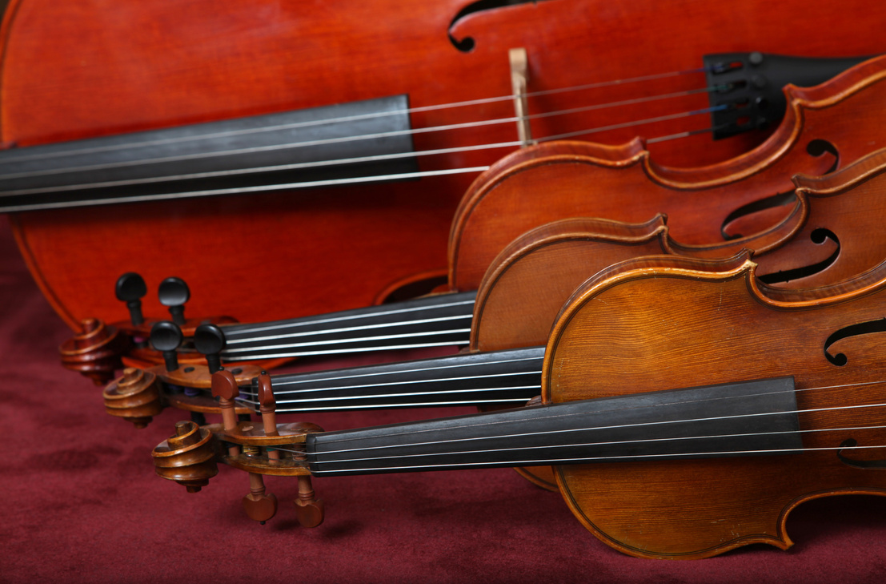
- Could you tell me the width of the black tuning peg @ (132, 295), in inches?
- 0.8in
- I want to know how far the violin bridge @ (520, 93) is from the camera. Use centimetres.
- 89.2cm
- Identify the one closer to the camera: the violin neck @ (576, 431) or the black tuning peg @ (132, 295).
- the violin neck
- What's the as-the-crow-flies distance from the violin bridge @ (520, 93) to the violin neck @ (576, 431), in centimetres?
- 32.5cm
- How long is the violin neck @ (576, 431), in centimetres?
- 26.9cm
